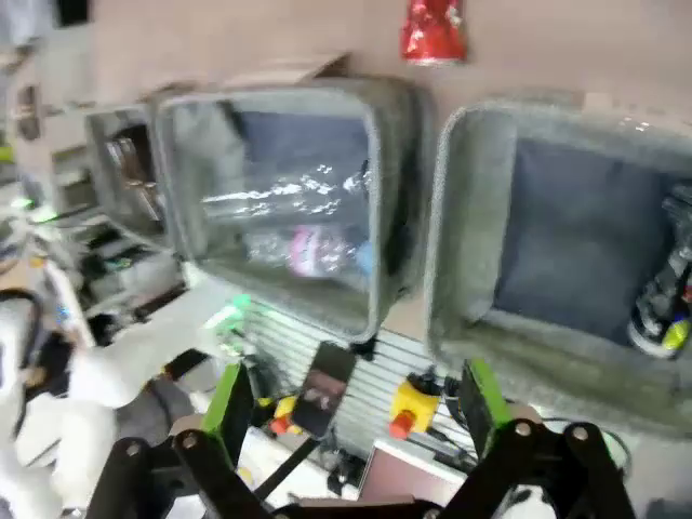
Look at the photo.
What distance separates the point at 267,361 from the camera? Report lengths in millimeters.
~942 mm
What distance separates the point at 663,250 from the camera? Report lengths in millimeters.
~237 mm
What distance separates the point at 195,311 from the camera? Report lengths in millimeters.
~829 mm
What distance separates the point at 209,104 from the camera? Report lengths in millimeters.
~416 mm
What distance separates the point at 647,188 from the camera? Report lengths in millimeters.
~229 mm
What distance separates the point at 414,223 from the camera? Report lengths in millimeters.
~372 mm
